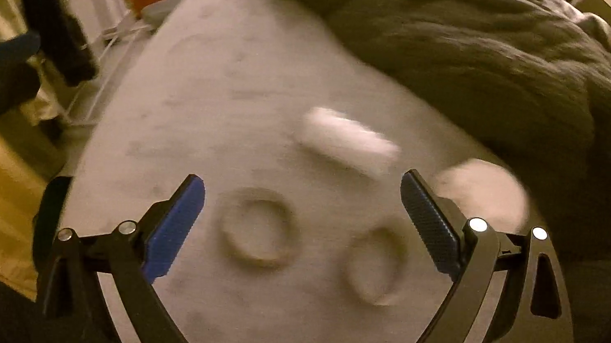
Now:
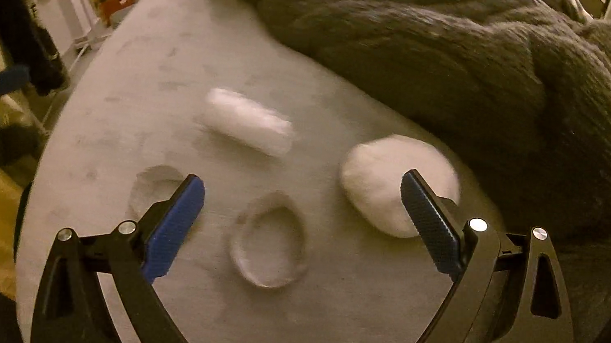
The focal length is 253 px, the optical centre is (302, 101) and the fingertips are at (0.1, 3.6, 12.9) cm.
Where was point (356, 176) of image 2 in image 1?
[458, 199]
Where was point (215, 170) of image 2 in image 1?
[313, 191]
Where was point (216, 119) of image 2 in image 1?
[316, 139]
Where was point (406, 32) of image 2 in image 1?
[489, 64]
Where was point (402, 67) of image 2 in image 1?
[484, 96]
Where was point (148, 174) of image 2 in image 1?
[234, 194]
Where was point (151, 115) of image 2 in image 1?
[225, 127]
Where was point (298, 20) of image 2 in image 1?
[380, 38]
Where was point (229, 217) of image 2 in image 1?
[335, 240]
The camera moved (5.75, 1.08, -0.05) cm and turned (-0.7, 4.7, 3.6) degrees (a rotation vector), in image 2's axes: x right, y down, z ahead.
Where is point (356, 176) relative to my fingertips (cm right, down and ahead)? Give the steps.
Match in image 1: (458, 199)
Lens distortion: too large to triangulate
Depth by eye ≈ 13.6 cm
Right of the camera ≈ 3.1 cm
Down from the camera ≈ 4.3 cm
From the fingertips = (right, down, depth) - fingertips = (3.1, 4.3, 13.6) - (0.1, 3.6, 12.9) = (3.0, 0.7, 0.7) cm
Is that point where the fingertips would close? maybe
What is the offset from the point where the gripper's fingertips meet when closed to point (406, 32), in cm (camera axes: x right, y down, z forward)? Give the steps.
Match in image 1: (489, 64)
Lens distortion: too large to triangulate
Depth by eye ≈ 17.4 cm
Right of the camera ≈ 7.8 cm
Down from the camera ≈ -5.2 cm
From the fingertips = (right, down, depth) - fingertips = (7.8, -5.2, 17.4) - (0.1, 3.6, 12.9) = (7.7, -8.8, 4.5) cm
Is that point where the fingertips would close? no
